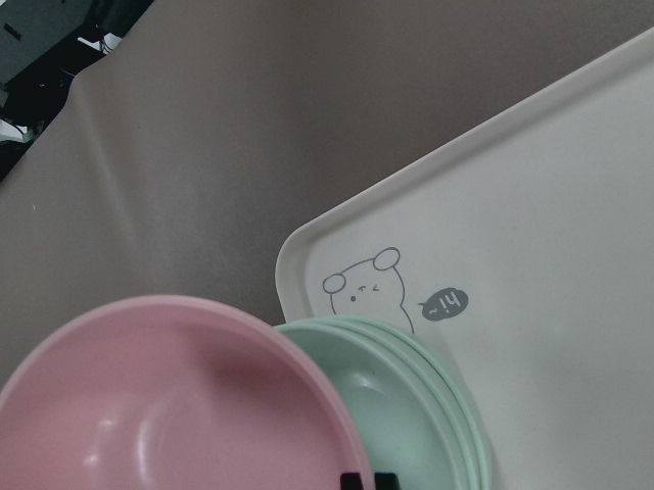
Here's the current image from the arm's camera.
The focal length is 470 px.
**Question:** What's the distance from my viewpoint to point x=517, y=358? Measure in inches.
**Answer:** It's 9.6 inches away.

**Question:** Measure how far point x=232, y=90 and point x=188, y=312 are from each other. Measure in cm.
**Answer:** About 24.7 centimetres, straight-line.

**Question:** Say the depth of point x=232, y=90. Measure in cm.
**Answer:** It's 37.5 centimetres away.

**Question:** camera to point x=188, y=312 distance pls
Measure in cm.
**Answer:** It's 17.9 centimetres away.

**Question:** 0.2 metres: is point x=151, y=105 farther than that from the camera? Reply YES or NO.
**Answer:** YES

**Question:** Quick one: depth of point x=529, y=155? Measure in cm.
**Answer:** Around 24.5 centimetres.

